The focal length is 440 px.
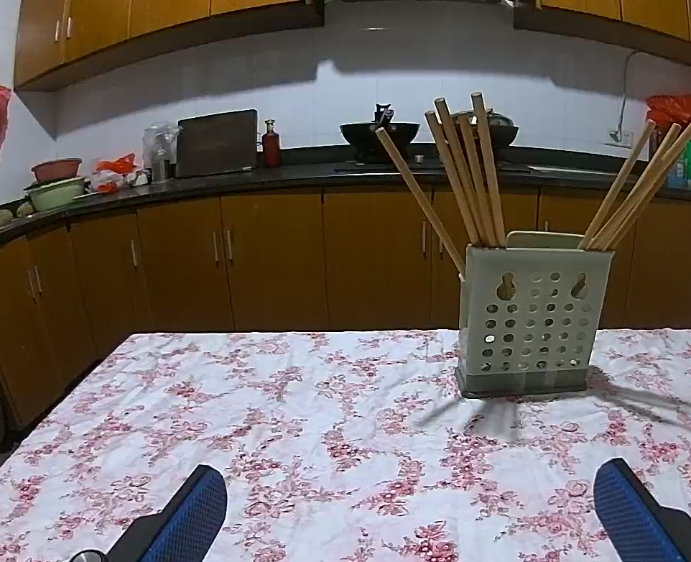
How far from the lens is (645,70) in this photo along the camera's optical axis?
1.690m

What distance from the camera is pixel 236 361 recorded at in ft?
1.578

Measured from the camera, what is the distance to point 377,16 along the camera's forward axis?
71.19 inches

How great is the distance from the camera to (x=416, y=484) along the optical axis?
0.924 feet

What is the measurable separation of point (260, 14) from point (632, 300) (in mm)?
1922

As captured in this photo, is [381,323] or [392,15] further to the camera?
[392,15]

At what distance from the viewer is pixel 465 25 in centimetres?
177.4

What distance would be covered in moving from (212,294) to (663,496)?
1.606 m

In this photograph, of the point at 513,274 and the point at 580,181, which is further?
the point at 580,181

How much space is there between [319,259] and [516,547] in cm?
139.2

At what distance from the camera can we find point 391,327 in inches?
63.86

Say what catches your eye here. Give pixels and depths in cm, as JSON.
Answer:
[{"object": "perforated holder", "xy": [531, 318], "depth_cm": 35.8}, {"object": "table", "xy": [341, 519], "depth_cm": 25.4}, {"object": "chopsticks", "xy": [470, 174], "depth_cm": 30.3}]

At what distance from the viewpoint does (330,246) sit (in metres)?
1.555

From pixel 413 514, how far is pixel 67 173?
235.9 cm

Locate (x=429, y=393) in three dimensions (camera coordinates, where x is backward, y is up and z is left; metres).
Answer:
(-0.397, -0.104, -0.077)

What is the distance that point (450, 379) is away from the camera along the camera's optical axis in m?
0.417

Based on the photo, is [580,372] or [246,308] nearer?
[580,372]

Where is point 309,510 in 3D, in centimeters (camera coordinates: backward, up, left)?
(-26.3, -14.9, 2.7)
